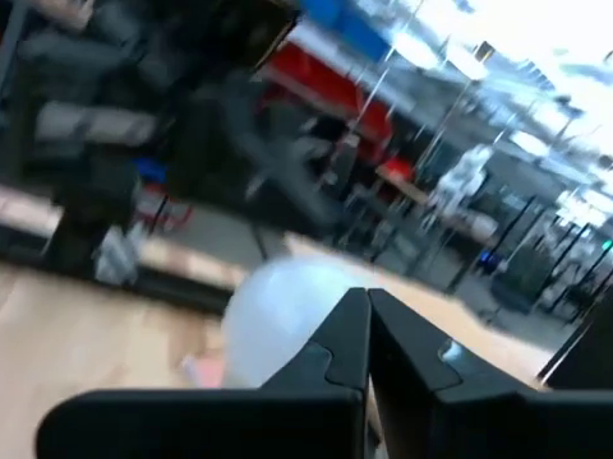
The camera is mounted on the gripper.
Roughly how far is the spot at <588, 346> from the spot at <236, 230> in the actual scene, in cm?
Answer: 266.2 cm.
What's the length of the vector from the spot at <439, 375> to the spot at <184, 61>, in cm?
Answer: 19.8 cm.
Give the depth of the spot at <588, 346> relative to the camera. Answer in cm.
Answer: 107.2 cm.
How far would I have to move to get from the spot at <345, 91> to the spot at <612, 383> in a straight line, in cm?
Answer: 289.6 cm.
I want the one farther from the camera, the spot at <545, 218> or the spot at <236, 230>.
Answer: The spot at <545, 218>.
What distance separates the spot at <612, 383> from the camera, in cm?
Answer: 98.9 cm.
